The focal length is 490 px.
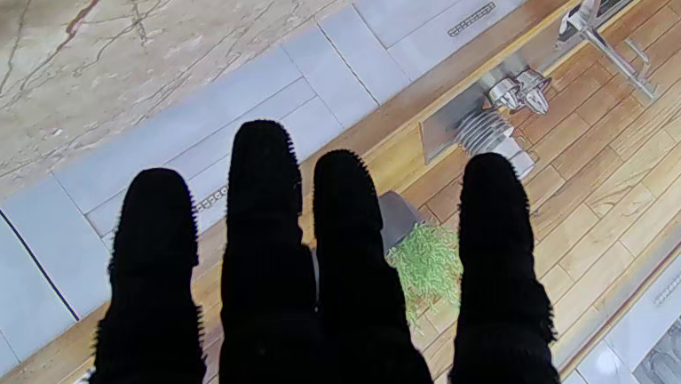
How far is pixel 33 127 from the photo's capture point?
32.7 centimetres

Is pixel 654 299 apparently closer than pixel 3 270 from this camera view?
No

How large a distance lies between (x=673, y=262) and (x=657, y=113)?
0.180m

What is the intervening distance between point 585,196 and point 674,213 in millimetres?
116

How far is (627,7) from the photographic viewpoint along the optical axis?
0.598 m

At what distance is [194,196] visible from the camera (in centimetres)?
48.1

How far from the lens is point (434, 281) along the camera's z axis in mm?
503

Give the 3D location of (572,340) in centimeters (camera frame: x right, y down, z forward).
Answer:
(23.8, 15.0, 50.2)

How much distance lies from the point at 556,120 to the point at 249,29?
0.366 m

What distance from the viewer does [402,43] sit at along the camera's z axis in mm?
544

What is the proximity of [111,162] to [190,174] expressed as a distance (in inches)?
2.80

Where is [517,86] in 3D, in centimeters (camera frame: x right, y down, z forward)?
(20.8, -12.4, 55.1)

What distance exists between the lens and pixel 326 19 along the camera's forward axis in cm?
50.6

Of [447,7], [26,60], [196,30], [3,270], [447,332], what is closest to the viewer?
[26,60]

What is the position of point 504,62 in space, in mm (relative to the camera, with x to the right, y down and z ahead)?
(196, -154, 556)

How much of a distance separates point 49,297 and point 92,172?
4.38 inches

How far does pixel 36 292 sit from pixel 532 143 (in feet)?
1.671

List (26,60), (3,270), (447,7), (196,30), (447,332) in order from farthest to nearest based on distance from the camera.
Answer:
(447,7) > (447,332) > (3,270) > (196,30) > (26,60)

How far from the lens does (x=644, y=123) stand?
1.858 ft

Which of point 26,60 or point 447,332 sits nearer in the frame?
point 26,60

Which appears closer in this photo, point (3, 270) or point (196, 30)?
point (196, 30)

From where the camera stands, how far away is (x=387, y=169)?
0.517 meters

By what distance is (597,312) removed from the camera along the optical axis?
51.1cm
